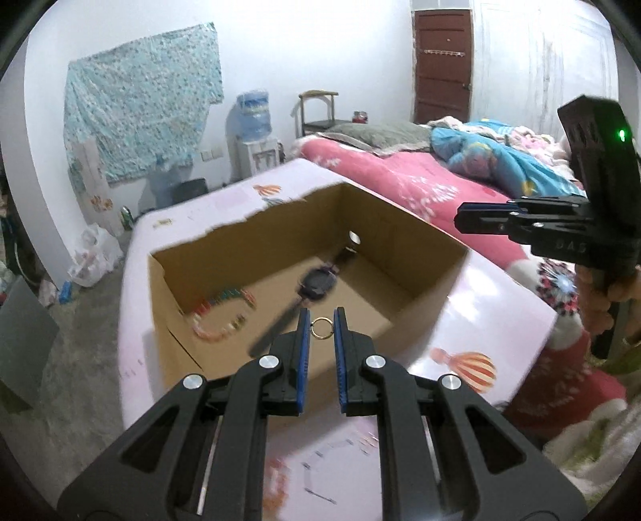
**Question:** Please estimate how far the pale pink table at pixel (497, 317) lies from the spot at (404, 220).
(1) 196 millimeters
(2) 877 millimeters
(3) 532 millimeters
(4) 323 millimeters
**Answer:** 1

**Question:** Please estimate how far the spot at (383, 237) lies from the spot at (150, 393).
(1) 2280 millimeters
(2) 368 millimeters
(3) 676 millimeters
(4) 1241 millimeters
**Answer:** 2

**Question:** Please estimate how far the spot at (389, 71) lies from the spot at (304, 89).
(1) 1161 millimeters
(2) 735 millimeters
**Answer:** 1

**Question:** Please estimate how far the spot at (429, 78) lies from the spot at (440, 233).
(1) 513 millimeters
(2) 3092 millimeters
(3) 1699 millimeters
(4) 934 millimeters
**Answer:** 2

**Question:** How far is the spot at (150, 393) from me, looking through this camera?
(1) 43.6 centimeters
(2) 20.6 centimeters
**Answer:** 2

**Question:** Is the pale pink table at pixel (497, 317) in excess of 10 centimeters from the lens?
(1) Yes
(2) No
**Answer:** 1

